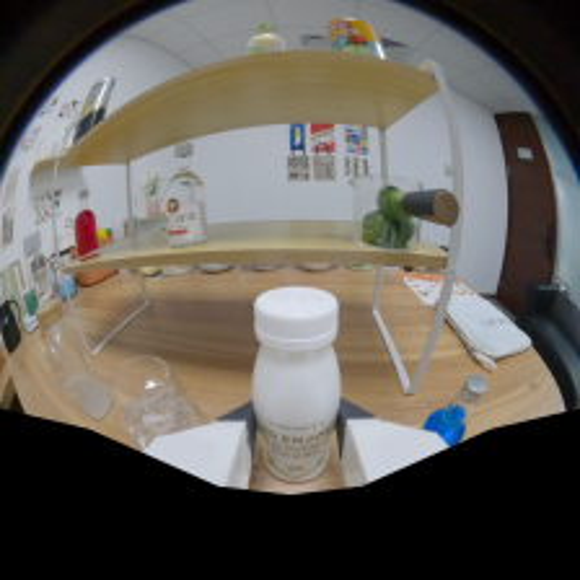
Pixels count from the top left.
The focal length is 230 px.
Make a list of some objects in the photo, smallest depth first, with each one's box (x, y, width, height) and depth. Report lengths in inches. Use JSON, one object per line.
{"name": "clear glass bottle", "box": [425, 375, 62, 70], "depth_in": 4.3}
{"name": "clear drinking glass", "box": [111, 355, 94, 93], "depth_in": 5.0}
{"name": "green vegetable", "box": [375, 186, 34, 34], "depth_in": 5.5}
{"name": "green vegetable", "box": [399, 218, 15, 31], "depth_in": 5.7}
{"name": "green vegetable", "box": [362, 210, 24, 33], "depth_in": 6.0}
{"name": "green vegetable", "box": [375, 220, 21, 29], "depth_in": 6.0}
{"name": "clear drinking glass", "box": [352, 176, 70, 73], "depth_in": 6.1}
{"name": "clear glass bottle", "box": [163, 148, 44, 98], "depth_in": 6.5}
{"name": "red object", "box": [311, 122, 26, 33], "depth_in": 62.7}

